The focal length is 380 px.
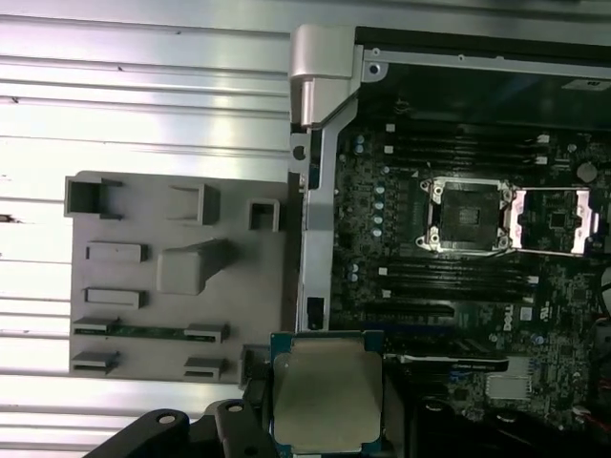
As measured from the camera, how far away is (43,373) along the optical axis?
391mm

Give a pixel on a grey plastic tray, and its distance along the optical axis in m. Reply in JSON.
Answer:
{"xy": [173, 277], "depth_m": 0.244}

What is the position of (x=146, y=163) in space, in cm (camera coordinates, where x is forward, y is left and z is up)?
(38.1, 16.1, 7.1)

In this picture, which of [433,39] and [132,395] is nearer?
[433,39]

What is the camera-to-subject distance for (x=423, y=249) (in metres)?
0.376

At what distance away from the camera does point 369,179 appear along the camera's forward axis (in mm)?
372

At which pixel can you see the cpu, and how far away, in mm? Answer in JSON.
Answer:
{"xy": [325, 397], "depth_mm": 143}

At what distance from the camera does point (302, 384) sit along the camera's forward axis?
142 millimetres

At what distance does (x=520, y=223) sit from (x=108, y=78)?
43.7cm

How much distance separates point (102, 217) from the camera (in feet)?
1.130

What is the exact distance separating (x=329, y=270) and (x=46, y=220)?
1.062 feet

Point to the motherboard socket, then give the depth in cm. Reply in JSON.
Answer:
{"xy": [467, 215], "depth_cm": 37.3}

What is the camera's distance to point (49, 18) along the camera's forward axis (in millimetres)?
372

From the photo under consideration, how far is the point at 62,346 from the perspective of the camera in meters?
0.389

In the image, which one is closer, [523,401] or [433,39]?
[433,39]

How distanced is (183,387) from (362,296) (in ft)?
0.691

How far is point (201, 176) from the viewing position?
0.383 m

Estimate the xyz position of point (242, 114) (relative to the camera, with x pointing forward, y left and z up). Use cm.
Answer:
(38.1, 6.4, 12.0)

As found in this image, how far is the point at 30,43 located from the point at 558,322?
603mm
